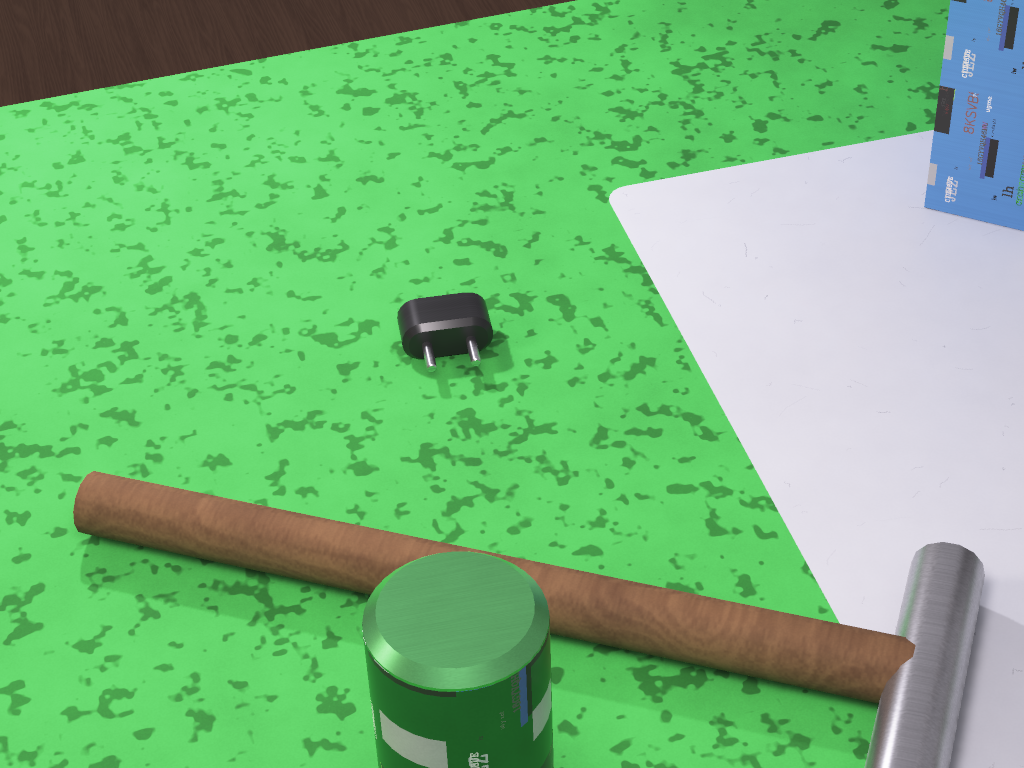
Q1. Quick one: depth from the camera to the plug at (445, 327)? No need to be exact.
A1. 84 centimeters

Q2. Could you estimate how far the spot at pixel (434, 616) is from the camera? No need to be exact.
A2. 55 centimeters

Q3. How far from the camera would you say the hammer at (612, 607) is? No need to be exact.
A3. 70 centimeters

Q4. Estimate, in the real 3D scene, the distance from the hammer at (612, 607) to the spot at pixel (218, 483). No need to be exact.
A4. 18 centimeters

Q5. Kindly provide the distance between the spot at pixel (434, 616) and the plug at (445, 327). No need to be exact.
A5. 30 centimeters

